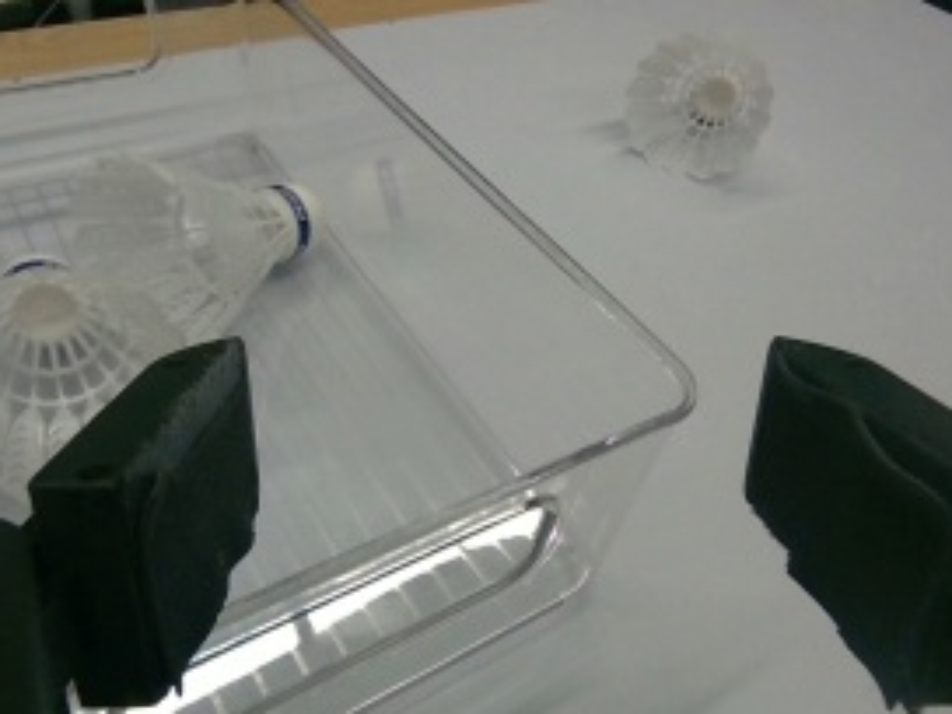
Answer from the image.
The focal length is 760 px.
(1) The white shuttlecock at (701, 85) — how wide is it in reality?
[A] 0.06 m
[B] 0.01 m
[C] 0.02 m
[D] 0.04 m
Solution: A
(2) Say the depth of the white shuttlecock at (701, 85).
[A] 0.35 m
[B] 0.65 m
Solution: A
